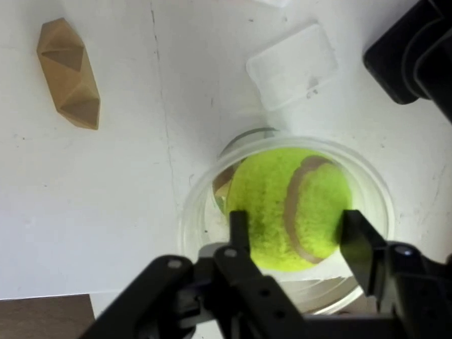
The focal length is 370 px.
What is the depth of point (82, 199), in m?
0.27
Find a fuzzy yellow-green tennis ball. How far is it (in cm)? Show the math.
Position in the image: (289, 185)
Endpoints: (261, 152), (322, 259)
Size in the image = √((322 − 261)² + (259 − 152)²) = 123 px
Real size ≈ 5.8 cm
Depth = focal length × real size / size in the image = 370 × 5.8 / 123 = 17.4 cm
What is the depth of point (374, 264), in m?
0.13
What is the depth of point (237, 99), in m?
0.24
